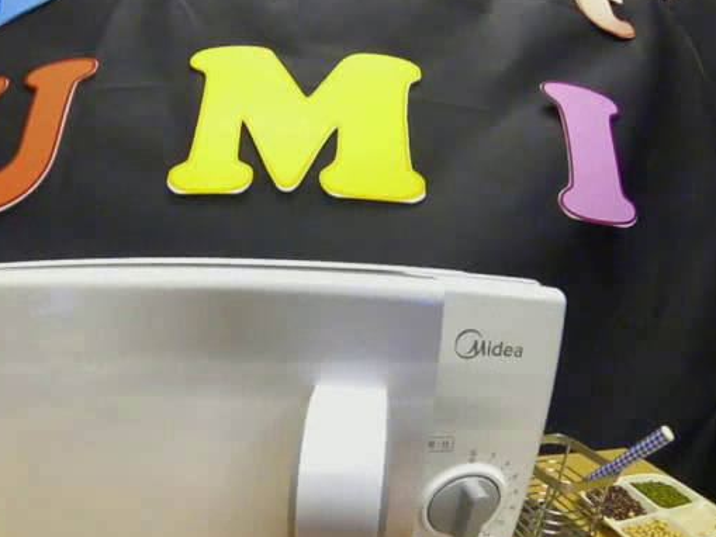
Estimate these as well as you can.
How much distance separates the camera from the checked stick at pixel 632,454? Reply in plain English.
It's roughly 241mm from the lens.
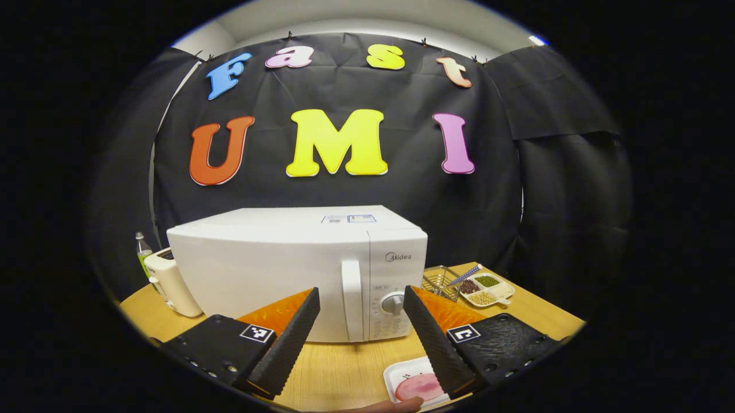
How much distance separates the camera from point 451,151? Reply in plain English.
It's roughly 623mm from the lens.
